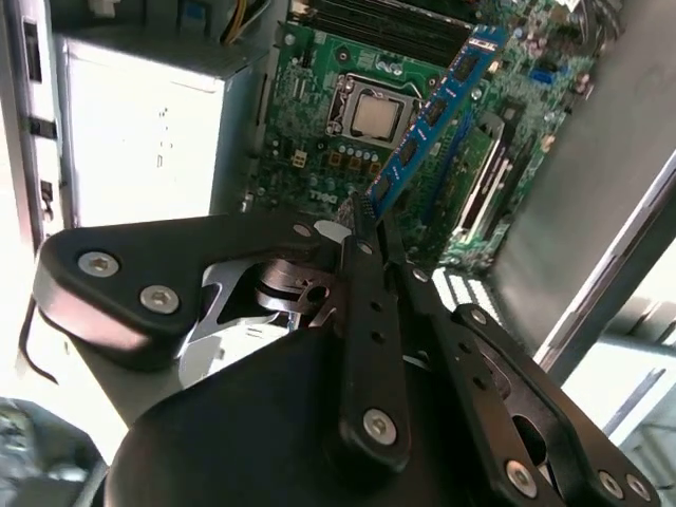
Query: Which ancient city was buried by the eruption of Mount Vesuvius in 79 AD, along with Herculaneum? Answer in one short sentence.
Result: The city of Pompeii was buried by the eruption.
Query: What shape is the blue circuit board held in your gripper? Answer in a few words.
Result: A long, thin rectangle
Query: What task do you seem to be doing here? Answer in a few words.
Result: Installing or removing computer memory
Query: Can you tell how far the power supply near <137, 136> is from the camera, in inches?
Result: Depth: 8.7in.
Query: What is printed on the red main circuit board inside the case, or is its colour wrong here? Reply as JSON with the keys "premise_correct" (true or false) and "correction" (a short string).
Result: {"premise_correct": false, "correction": "The main circuit board is green, not red."}
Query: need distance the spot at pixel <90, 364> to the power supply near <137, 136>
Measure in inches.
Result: ~7.2in
